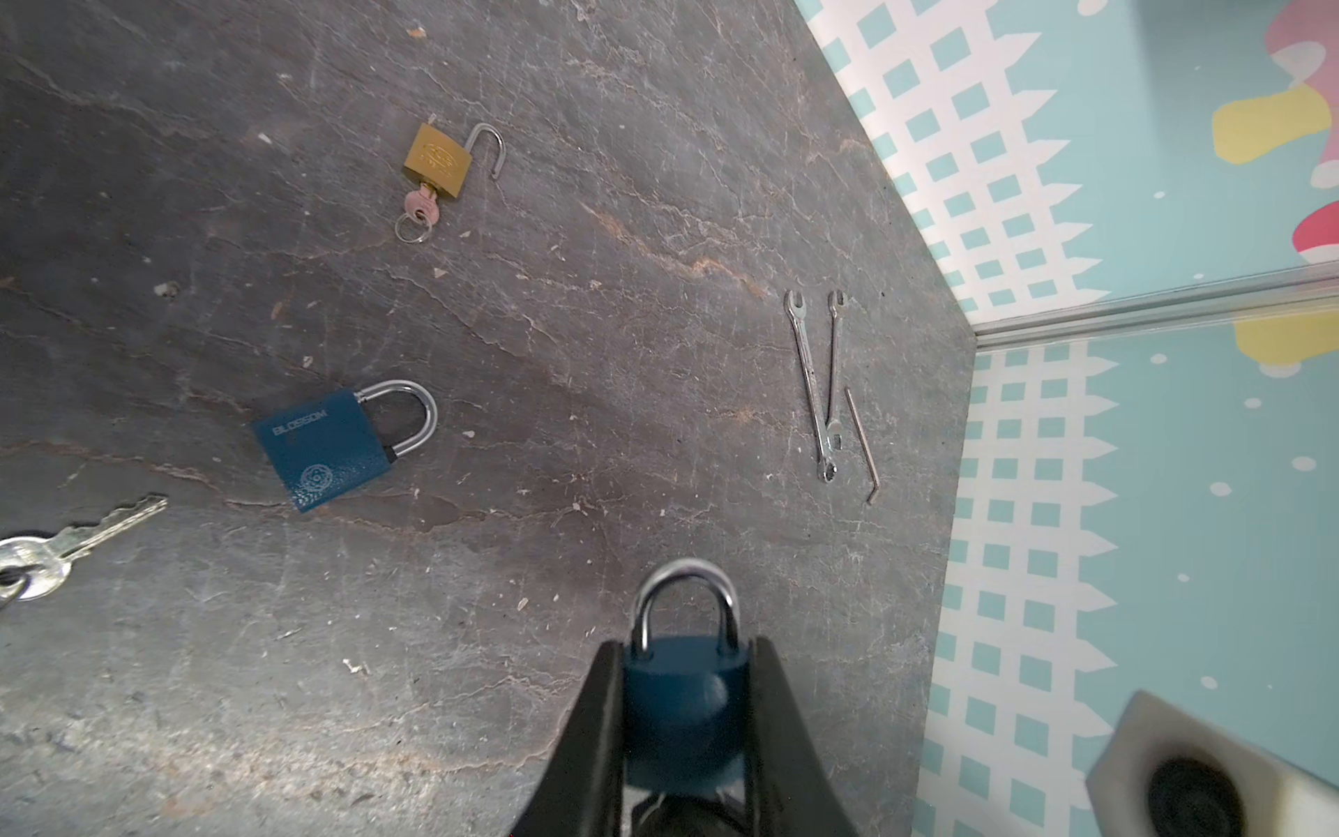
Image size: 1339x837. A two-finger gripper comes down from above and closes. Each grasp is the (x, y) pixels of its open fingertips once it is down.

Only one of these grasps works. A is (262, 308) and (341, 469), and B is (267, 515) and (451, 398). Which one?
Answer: B

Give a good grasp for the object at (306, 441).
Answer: [[324, 367], [393, 496]]

